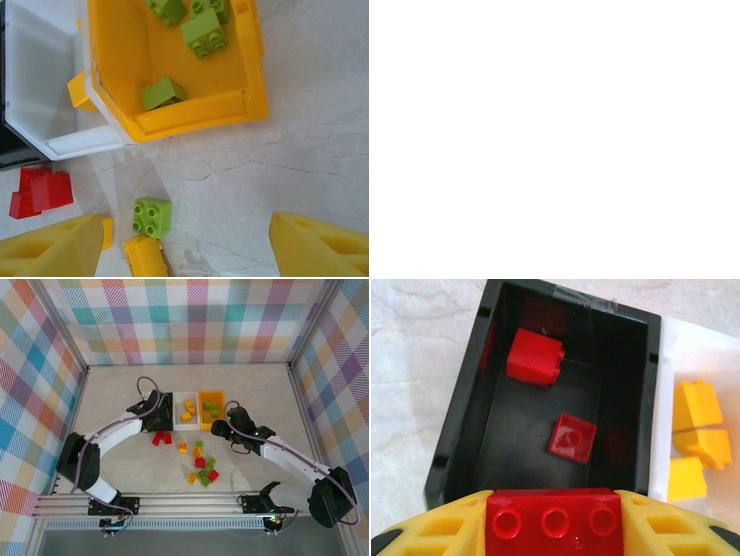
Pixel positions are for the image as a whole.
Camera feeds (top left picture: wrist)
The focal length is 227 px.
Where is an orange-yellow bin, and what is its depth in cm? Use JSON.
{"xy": [196, 112], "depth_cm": 17.8}
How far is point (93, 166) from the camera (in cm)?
27.6
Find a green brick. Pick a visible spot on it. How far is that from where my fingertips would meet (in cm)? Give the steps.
Where the fingertips would meet: pixel (185, 224), depth ≈ 9.3 cm
Green brick: pixel (152, 217), depth ≈ 20.6 cm
Ahead = object depth − fingertip depth = 20.6 − 9.3 = 11.3 cm
Right of the fingertips ≈ -2.8 cm
Down from the fingertips ≈ 3.6 cm
Distance = √(ahead² + right² + down²) = √(11.3² + (-2.8)² + 3.6²) = 12.2 cm
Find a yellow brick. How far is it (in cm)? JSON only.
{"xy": [145, 258], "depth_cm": 20.4}
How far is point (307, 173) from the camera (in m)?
0.177
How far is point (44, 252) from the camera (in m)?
0.062
